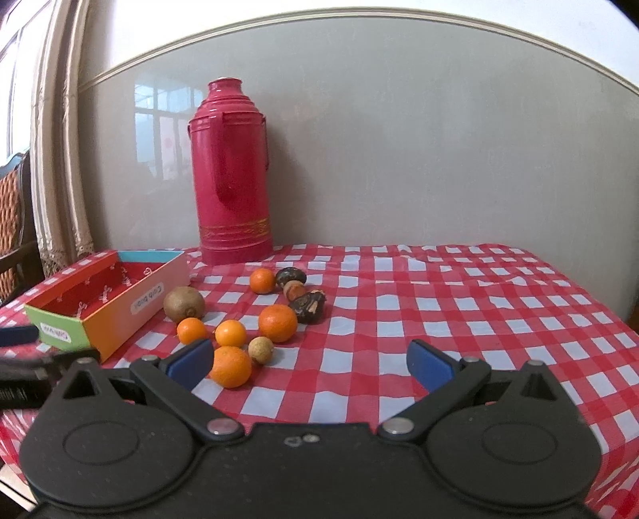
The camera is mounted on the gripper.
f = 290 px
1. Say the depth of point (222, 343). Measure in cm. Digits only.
30
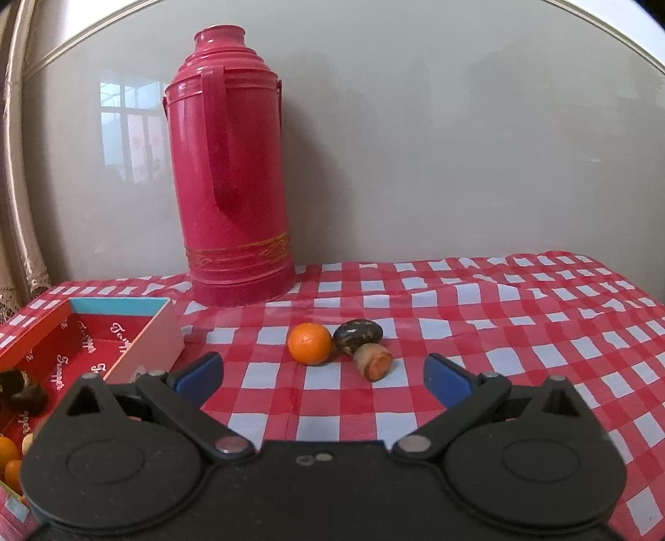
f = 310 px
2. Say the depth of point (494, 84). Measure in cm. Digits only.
39
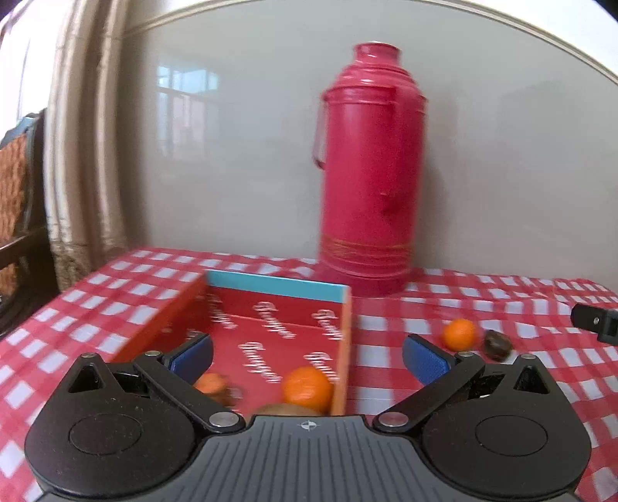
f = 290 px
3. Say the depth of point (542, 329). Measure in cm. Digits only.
31
